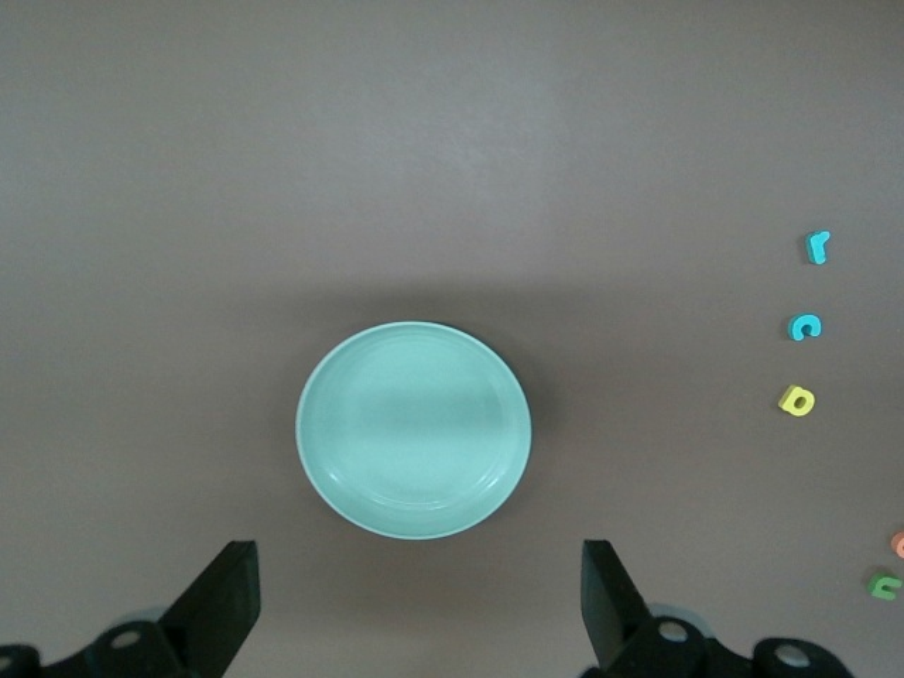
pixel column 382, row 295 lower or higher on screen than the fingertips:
Higher.
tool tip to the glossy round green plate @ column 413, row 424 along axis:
31.4 centimeters.
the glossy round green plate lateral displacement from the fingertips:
2.8 centimeters to the left.
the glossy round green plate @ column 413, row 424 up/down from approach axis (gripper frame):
3.5 centimeters down.
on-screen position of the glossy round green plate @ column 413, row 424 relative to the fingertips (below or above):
Above.
